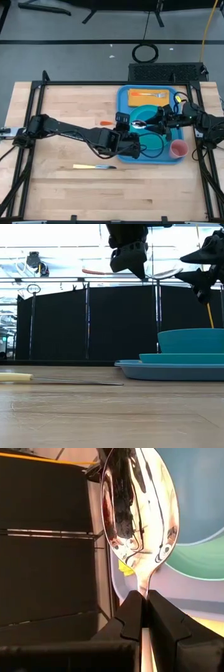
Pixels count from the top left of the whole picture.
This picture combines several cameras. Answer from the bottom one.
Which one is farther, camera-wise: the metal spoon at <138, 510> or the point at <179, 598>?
point at <179, 598>
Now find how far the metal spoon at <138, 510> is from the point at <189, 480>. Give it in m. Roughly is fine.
0.21
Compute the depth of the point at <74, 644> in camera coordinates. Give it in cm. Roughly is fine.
4
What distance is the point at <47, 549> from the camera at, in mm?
2058
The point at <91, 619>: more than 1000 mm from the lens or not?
Yes
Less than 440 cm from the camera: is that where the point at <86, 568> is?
Yes
